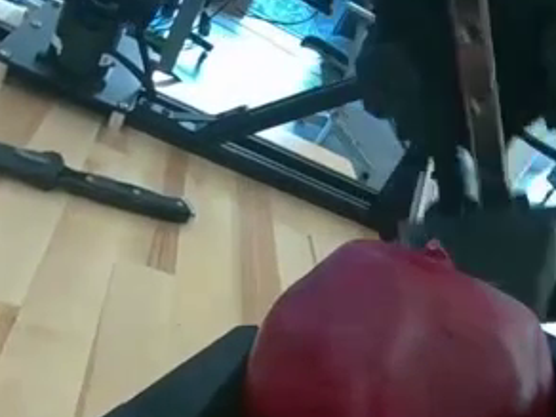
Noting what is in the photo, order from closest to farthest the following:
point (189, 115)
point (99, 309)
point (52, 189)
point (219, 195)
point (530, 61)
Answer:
1. point (530, 61)
2. point (99, 309)
3. point (52, 189)
4. point (219, 195)
5. point (189, 115)

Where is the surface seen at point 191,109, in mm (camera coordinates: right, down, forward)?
(-89, -103, 670)

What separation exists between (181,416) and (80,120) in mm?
557

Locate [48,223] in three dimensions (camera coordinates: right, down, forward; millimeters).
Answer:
(-158, 11, 445)

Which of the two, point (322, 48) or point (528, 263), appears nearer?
point (528, 263)

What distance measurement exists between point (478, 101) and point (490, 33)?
0.063 feet

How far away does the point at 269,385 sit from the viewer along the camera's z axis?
82mm

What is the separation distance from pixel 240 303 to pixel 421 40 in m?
0.32

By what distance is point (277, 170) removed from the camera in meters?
0.67

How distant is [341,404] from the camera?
2.97 inches

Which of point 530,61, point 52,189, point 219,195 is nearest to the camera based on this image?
point 530,61

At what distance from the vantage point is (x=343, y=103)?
2.060ft

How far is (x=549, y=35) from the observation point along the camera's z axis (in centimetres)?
17.9

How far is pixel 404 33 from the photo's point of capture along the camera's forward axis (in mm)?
182

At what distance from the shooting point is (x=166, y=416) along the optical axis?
0.231 feet

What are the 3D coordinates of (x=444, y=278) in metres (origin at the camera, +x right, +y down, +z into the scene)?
(0.024, 0.010, 0.086)

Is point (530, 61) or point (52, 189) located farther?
point (52, 189)

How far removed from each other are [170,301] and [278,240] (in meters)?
0.17

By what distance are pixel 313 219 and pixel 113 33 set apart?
0.864ft

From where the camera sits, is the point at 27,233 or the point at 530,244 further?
the point at 27,233

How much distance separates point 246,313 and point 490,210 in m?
0.30

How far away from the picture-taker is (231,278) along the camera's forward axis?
0.49 metres

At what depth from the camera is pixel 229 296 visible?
47.0 centimetres
